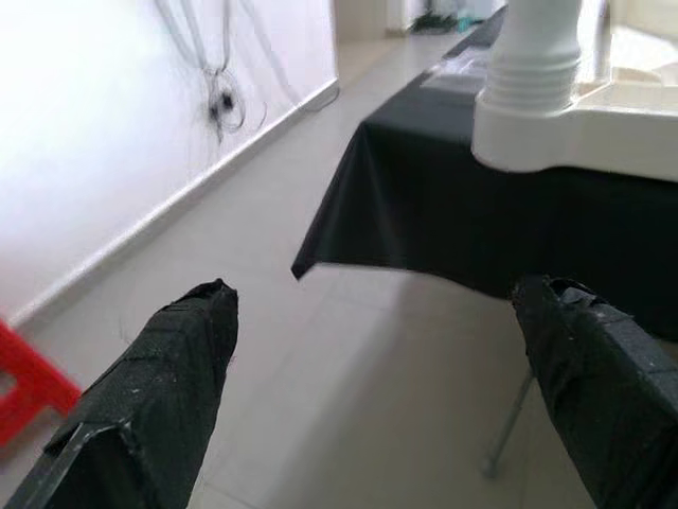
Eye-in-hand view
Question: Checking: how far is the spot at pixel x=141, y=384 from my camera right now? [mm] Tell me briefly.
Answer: From the viewpoint of this photo, the spot at pixel x=141, y=384 is 64mm away.

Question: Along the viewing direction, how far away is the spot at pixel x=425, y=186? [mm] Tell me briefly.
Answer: The spot at pixel x=425, y=186 sits 290mm from the camera.

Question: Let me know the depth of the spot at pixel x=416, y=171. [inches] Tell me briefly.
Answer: The camera is separated from the spot at pixel x=416, y=171 by 11.4in.

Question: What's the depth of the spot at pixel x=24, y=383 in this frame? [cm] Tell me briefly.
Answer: The spot at pixel x=24, y=383 lies at roughly 84.2cm from the camera.

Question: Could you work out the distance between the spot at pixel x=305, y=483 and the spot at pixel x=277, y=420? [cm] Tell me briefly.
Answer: The spot at pixel x=305, y=483 and the spot at pixel x=277, y=420 are 13.7cm apart.

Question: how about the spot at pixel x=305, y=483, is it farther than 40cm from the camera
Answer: yep

